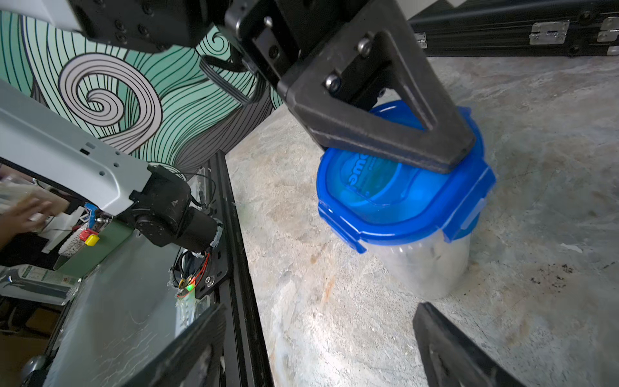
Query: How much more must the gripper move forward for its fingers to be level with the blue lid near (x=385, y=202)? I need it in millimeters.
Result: ~36mm
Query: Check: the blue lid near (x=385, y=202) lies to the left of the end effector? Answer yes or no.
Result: No
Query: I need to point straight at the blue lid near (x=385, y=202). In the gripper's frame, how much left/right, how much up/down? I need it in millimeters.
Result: 35mm right, 33mm up
